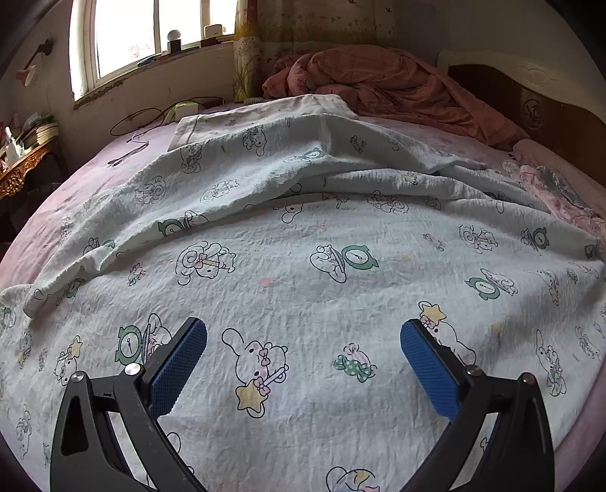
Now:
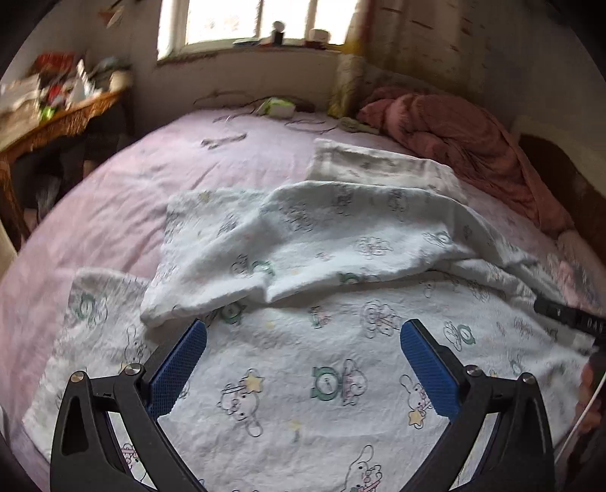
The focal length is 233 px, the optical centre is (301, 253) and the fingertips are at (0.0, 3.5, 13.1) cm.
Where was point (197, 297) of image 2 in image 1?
[51, 280]
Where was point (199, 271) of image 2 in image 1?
[58, 260]
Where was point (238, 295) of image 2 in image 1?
[74, 269]
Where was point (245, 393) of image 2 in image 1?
[70, 358]
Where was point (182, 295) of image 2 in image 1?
[42, 281]
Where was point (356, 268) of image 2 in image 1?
[181, 213]
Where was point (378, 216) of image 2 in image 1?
[231, 161]
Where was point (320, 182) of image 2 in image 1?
[171, 151]
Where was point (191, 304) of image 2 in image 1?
[45, 286]
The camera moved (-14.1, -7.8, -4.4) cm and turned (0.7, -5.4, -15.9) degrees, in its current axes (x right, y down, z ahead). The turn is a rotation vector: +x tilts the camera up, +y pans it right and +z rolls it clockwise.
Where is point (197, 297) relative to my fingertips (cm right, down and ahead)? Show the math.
Match in image 1: (51, 280)
Lens distortion: too large to triangulate
Depth by eye ≈ 19.5 cm
Right of the camera ≈ -9.5 cm
Down from the camera ≈ 4.0 cm
From the fingertips = (right, down, depth) - fingertips = (-9.5, 4.0, 19.5) - (0.0, 3.5, 13.1) = (-9.5, 0.5, 6.4) cm
Is that point where the fingertips would close? no
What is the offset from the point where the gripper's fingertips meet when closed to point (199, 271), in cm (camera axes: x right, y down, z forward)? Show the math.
Match in image 1: (58, 260)
Lens distortion: too large to triangulate
Depth by eye ≈ 21.4 cm
Right of the camera ≈ -10.0 cm
Down from the camera ≈ 1.8 cm
From the fingertips = (right, down, depth) - fingertips = (-10.0, 1.8, 21.4) - (0.0, 3.5, 13.1) = (-10.0, -1.7, 8.3) cm
Is that point where the fingertips would close? no
